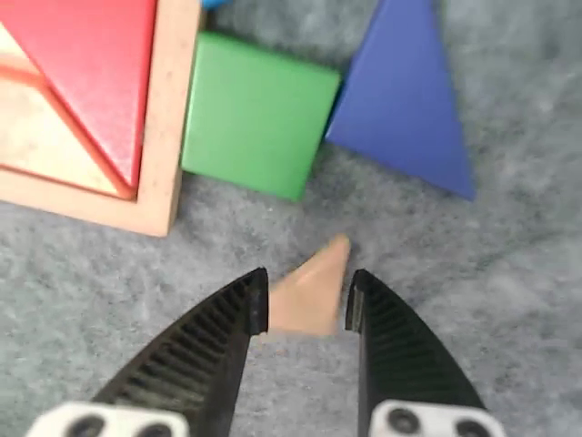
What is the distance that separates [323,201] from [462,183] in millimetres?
40

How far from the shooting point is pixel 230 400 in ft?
0.317

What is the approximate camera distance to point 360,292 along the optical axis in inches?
4.51

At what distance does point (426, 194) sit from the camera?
127 mm

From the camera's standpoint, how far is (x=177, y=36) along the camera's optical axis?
0.329 feet

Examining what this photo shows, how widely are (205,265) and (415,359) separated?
0.077 meters

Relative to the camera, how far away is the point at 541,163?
120mm

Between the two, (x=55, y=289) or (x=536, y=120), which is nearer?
(x=536, y=120)

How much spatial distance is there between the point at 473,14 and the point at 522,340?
11.3cm

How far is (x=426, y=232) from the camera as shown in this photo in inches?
5.22

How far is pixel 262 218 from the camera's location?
13.3 centimetres

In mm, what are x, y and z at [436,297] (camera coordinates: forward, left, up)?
(144, -52, -29)

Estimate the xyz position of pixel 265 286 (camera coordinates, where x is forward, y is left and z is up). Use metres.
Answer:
(0.117, 0.006, -0.021)

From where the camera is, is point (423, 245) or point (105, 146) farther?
point (423, 245)

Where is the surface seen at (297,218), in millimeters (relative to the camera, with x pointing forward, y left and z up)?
(133, -4, -2)

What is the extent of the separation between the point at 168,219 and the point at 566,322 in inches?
5.52

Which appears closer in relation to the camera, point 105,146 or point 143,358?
point 143,358

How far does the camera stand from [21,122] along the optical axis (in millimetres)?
112

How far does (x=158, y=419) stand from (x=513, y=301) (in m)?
0.123

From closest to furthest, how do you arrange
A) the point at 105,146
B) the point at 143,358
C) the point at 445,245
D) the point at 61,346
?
the point at 143,358
the point at 105,146
the point at 445,245
the point at 61,346

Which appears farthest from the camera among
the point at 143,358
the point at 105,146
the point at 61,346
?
the point at 61,346

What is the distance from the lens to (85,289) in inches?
5.89
